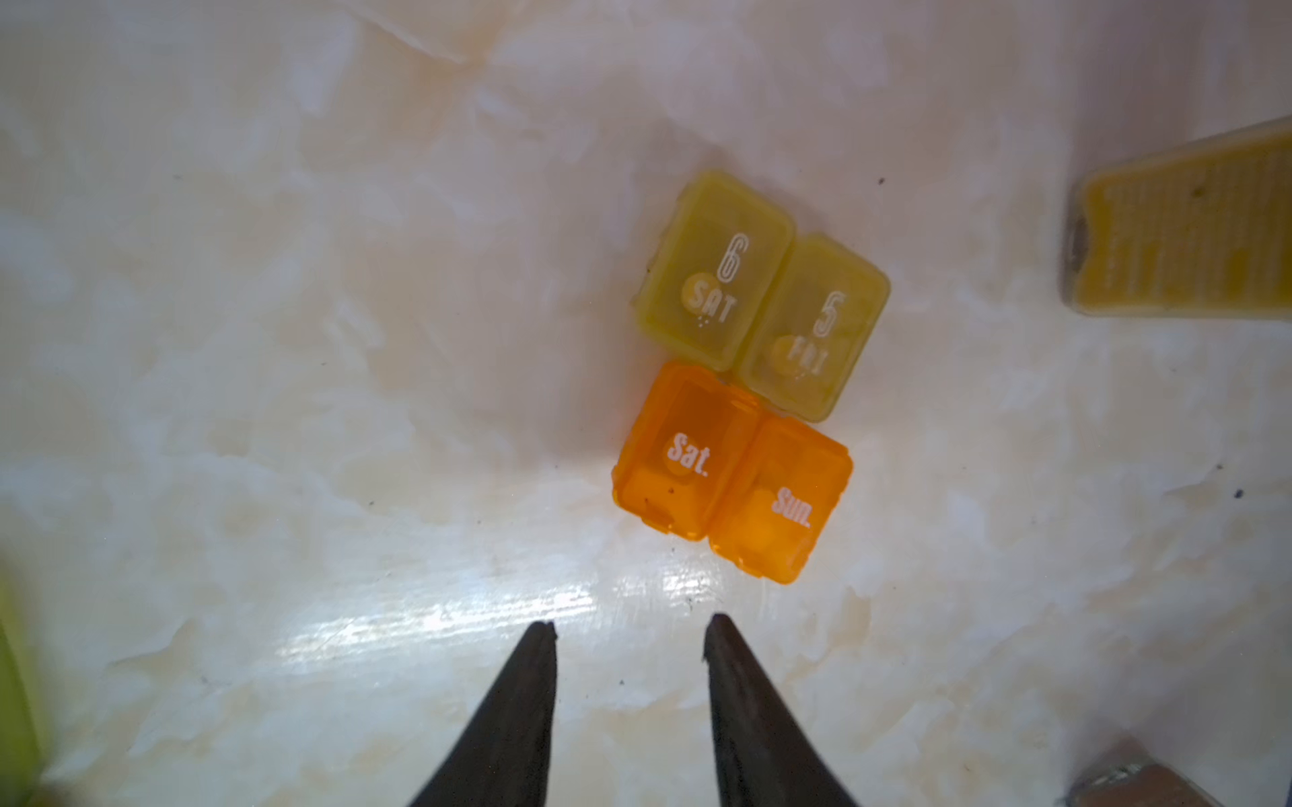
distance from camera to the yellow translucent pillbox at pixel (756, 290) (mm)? Estimated at 120mm.
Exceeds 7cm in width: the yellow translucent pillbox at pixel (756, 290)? no
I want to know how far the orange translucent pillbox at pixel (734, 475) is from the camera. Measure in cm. Roughly 12.4cm.
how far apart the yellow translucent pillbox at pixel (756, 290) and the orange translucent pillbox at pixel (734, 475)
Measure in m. About 0.047m, straight-line.
